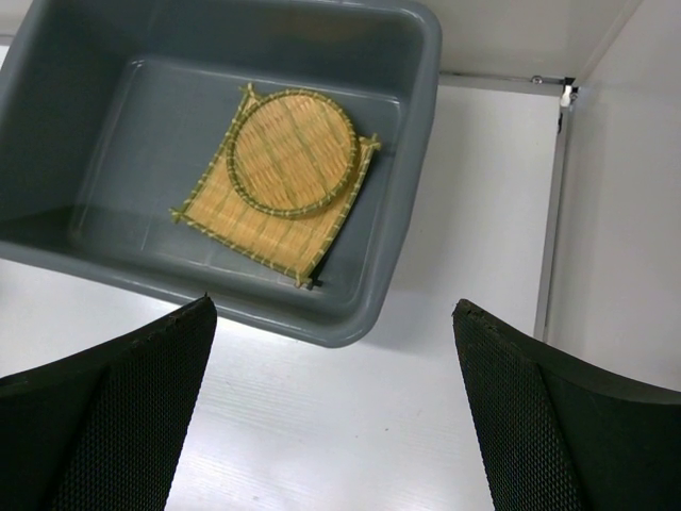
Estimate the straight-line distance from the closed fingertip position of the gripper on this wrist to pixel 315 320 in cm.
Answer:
27.0

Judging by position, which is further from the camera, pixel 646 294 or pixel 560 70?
pixel 560 70

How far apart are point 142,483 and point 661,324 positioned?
0.331m

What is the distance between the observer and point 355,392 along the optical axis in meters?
0.522

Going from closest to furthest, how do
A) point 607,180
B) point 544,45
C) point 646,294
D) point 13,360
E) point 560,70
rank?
point 646,294, point 607,180, point 544,45, point 560,70, point 13,360

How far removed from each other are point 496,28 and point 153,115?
1.623 feet

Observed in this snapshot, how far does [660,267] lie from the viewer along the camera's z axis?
0.999 feet

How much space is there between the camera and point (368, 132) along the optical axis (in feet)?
1.885

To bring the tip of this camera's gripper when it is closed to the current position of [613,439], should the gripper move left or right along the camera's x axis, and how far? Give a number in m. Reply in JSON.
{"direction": "right", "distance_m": 0.043}

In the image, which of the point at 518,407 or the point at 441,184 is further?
the point at 441,184

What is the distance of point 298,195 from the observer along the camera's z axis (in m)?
0.551

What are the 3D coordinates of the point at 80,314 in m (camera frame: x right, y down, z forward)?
(-0.385, 0.089, 0.590)

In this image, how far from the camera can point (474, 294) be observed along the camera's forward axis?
1.721 ft

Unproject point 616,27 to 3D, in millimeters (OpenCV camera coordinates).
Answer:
(293, -248, 454)

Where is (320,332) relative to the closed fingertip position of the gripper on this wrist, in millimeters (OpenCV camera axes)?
(-22, 57, 247)

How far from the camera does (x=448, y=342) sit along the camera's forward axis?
517mm

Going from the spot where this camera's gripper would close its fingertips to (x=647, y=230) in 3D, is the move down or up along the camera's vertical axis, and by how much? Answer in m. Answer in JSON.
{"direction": "up", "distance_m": 0.037}

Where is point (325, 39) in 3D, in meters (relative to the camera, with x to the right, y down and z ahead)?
(-0.031, -0.261, 0.510)

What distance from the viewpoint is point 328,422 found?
520mm

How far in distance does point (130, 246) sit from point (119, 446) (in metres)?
0.575

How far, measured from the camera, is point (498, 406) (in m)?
0.103

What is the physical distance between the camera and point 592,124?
1.616 feet

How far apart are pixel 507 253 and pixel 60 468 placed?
523 millimetres

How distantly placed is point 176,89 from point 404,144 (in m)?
0.404

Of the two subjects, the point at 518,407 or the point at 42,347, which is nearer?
the point at 518,407

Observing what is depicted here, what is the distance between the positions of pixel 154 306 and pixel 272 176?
24.3 cm

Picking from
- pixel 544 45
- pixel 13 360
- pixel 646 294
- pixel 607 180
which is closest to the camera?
pixel 646 294
